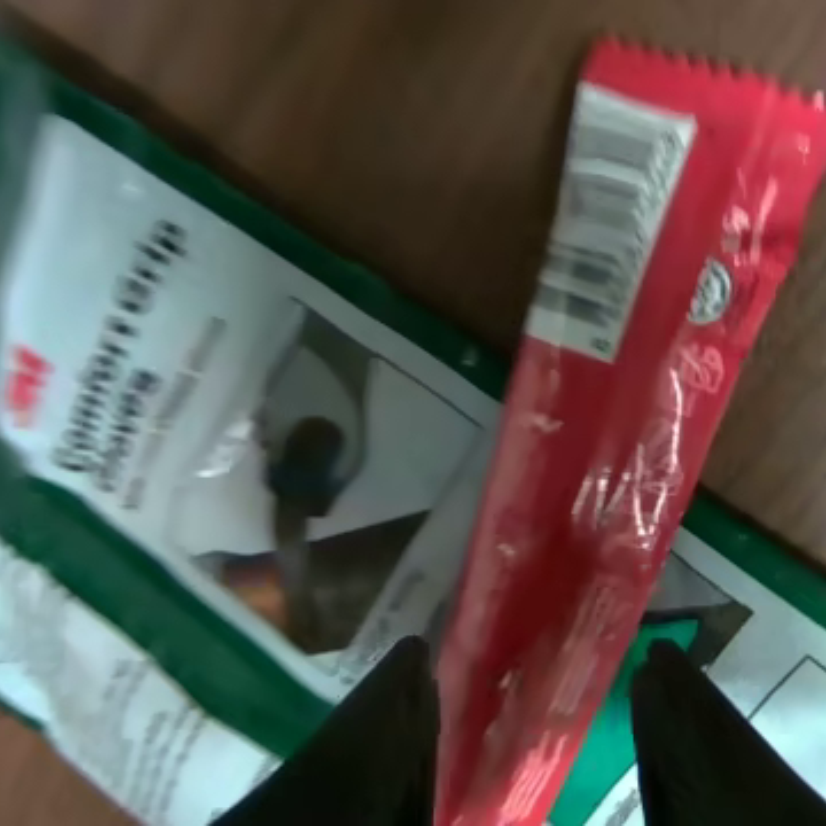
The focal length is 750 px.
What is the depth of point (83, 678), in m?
0.149
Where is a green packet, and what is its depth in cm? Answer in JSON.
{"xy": [97, 340], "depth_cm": 12.4}
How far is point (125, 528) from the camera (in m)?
0.131
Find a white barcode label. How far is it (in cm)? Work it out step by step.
Position in the image: (627, 136)
Opposite edges: (561, 344), (639, 104)
Apparent span = sqrt((639 - 561)**2 + (344 - 104)**2) = 252 px
True span ~ 3.1 cm
Depth = focal length * true span / apparent span = 750 * 3.1 / 252 = 9.2 cm
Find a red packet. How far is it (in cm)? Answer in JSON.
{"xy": [698, 145], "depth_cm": 9.1}
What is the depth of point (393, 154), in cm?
11.2
